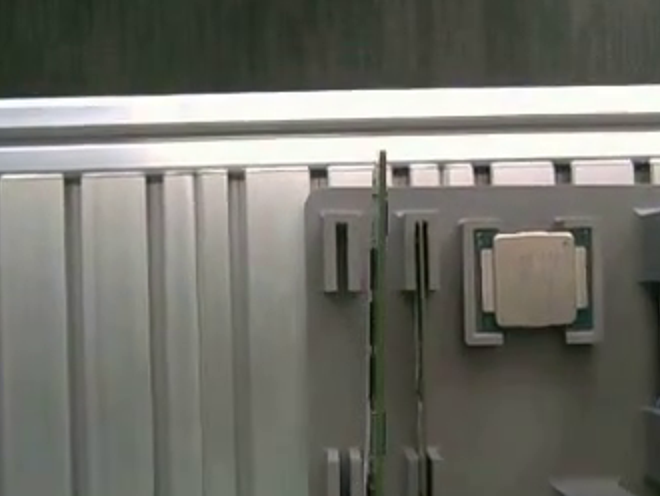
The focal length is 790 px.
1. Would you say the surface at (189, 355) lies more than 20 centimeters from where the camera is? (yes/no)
yes
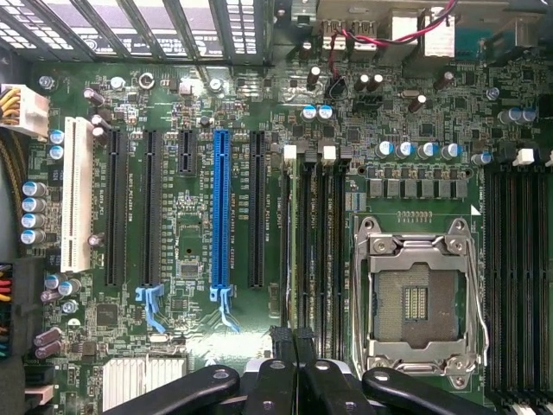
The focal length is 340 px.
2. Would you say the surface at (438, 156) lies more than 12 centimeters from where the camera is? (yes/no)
yes
